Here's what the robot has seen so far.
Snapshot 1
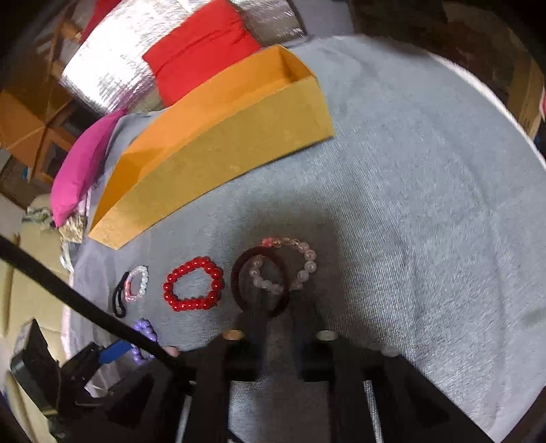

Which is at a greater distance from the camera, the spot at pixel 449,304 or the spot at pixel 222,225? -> the spot at pixel 222,225
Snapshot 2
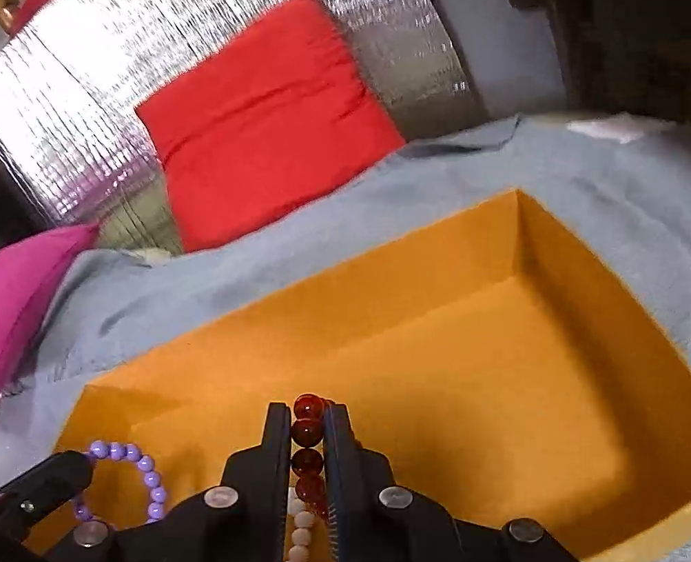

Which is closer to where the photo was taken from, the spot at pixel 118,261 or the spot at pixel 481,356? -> the spot at pixel 481,356
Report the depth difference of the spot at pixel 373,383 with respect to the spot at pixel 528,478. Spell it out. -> nine centimetres
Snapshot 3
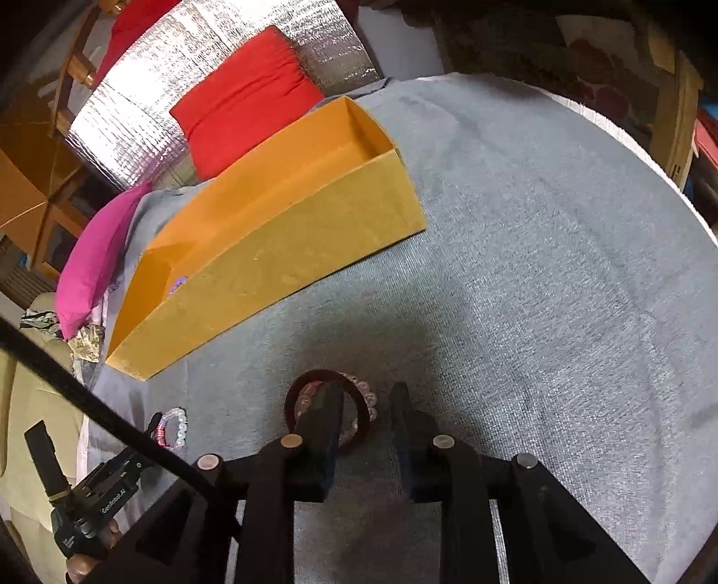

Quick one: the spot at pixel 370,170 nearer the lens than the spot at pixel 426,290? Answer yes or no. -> yes
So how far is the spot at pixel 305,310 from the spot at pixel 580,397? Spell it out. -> seventeen centimetres
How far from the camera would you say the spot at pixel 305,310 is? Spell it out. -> nineteen centimetres
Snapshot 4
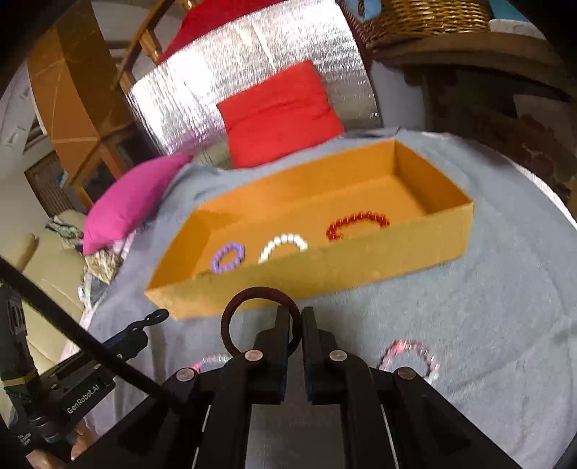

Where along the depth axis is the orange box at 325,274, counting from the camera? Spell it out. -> nineteen centimetres
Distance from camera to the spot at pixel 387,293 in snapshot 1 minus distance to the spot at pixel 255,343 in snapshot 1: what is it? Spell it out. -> three centimetres
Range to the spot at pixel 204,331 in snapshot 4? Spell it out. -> twenty-four centimetres
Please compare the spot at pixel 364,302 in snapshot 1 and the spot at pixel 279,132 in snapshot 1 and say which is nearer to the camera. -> the spot at pixel 364,302 in snapshot 1
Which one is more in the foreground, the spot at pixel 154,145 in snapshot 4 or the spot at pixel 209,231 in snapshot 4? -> the spot at pixel 209,231 in snapshot 4
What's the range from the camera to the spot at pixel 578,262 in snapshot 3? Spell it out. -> twelve centimetres
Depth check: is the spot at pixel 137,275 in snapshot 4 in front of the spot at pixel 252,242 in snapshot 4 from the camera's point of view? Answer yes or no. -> no
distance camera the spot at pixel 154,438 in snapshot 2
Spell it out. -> thirty centimetres
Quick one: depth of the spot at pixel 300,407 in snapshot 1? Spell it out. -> ten centimetres
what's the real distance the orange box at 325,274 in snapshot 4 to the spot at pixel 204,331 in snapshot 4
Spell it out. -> sixteen centimetres
